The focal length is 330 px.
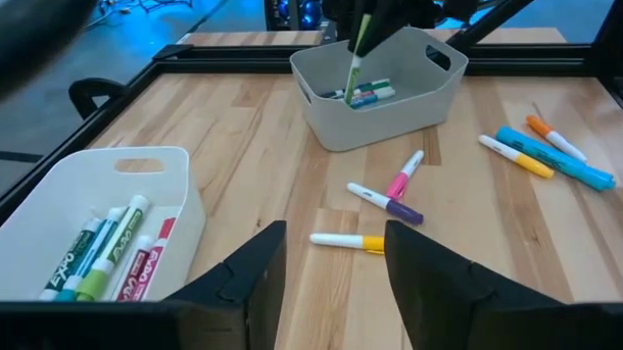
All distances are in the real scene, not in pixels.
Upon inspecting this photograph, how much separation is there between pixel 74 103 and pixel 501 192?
2.160 feet

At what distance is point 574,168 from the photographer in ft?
1.142

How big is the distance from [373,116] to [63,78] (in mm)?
3291

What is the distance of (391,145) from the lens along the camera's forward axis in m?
0.423

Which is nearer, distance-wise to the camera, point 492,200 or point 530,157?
point 492,200

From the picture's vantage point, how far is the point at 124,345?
3.6 centimetres

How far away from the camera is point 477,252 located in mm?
303

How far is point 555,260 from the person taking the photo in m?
0.291

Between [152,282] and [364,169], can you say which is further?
[364,169]

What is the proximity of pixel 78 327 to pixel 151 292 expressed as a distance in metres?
0.240

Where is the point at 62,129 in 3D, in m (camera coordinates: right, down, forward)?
(-1.678, -0.310, 2.195)

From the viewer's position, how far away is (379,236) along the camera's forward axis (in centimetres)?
32.5

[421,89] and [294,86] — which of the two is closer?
[421,89]

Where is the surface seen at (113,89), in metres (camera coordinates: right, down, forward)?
(-0.329, -0.143, 0.544)

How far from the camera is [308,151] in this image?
42.7cm

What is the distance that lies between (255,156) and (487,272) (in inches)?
14.89

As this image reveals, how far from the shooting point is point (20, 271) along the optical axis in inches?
10.94

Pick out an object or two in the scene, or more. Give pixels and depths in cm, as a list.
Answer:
- yellow-capped marker (348,241): 31.3 cm
